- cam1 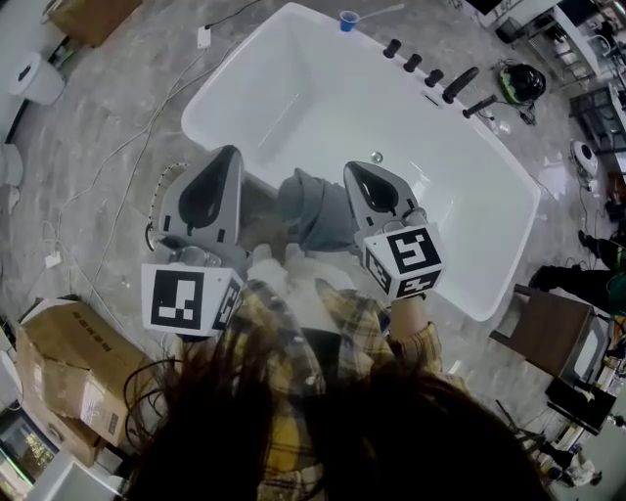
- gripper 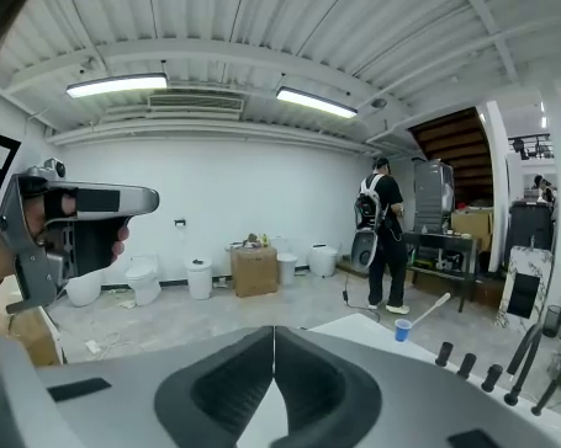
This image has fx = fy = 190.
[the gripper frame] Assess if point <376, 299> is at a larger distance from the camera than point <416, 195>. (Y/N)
N.

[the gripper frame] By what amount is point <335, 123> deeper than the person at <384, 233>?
1.49 m.

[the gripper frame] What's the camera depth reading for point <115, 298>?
2.02 m.

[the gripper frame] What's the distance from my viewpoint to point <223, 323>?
1.73 m.

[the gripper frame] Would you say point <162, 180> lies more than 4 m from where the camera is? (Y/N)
N.

